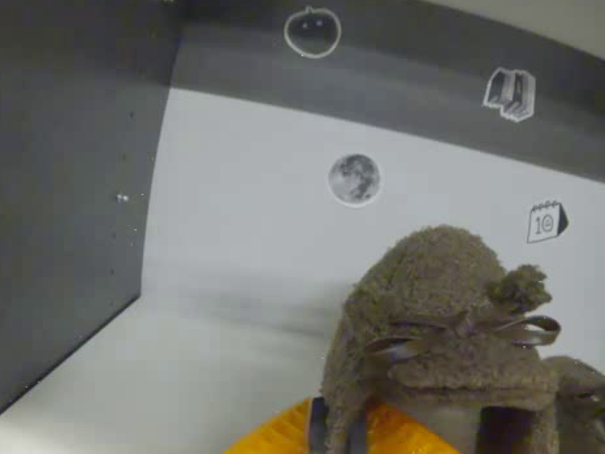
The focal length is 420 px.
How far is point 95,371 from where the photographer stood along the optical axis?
23.2 centimetres

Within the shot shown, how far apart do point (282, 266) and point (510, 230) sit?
182 millimetres

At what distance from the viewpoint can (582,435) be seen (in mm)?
158

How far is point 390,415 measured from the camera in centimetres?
12.2

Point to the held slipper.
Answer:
(448, 327)

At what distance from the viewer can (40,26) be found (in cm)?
13.7

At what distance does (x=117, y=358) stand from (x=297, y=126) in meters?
0.22

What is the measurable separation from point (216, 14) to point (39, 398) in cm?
31.3

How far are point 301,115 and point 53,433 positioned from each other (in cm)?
28.0

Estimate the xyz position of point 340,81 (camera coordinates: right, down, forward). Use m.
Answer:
(0.026, -0.114, 0.271)

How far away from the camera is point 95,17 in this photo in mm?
171

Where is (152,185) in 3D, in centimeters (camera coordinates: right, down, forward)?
(-11.7, -3.5, 30.8)

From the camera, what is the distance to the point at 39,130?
0.17 metres

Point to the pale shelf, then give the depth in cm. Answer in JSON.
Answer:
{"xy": [116, 418], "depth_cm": 20.0}

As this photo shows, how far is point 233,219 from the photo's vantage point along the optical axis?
0.31 m

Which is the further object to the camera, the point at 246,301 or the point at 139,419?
the point at 246,301

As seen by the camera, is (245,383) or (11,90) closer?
(11,90)

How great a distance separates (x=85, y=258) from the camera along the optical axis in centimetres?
24.0
